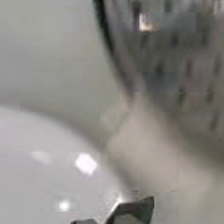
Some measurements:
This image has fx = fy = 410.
Looking at this photo, what's the depth of pixel (122, 154) (millimeters)?
481 millimetres

distance from camera to pixel (62, 29) (millimeters)?
455 millimetres

Estimate how far from the lens pixel (86, 183) is. (in millimeters)
471 millimetres

